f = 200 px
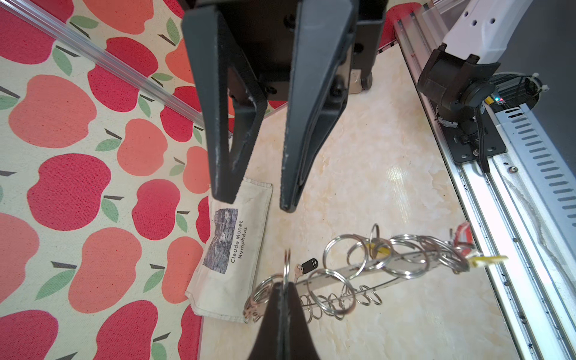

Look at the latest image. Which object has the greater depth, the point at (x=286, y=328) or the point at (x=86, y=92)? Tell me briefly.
The point at (x=86, y=92) is farther.
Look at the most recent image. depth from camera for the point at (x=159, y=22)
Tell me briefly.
Close to 54.2 cm.
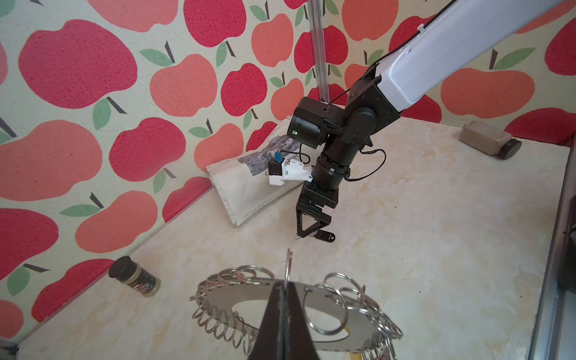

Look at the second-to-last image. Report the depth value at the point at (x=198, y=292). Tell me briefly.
54.8 cm.
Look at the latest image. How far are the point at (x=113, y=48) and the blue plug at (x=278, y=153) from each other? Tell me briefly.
Looks like 42.6 cm.
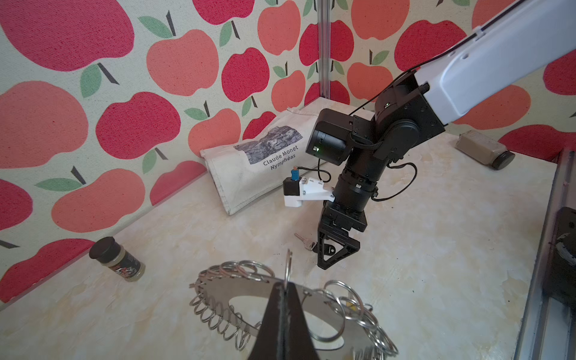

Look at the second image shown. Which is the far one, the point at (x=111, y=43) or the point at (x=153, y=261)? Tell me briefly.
the point at (x=153, y=261)
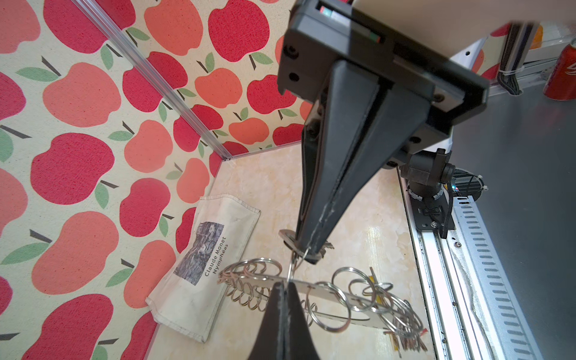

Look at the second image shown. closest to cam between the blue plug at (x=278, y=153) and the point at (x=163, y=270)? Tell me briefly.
The blue plug at (x=278, y=153), it seems.
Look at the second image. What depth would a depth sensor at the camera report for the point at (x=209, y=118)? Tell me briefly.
Roughly 63.7 cm.
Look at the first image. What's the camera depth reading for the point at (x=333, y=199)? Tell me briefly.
Close to 50.3 cm.
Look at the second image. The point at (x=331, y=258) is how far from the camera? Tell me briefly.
That's 41.6 cm.
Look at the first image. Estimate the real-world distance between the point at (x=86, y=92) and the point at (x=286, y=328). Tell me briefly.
Just about 81.2 cm.
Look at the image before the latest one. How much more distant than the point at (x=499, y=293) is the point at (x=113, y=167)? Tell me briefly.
By about 18.0 cm.
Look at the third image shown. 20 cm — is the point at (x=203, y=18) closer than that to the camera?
No
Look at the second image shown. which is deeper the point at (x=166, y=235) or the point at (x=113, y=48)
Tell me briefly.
The point at (x=166, y=235) is more distant.
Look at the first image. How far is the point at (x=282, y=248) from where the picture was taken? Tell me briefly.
About 54.6 cm from the camera.
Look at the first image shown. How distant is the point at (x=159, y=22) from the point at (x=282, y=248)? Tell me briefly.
The distance is about 65.9 cm.
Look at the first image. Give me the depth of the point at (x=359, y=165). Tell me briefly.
Maybe 48.8 cm.
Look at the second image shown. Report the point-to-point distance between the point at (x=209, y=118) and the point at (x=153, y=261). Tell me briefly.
Looks like 40.8 cm.
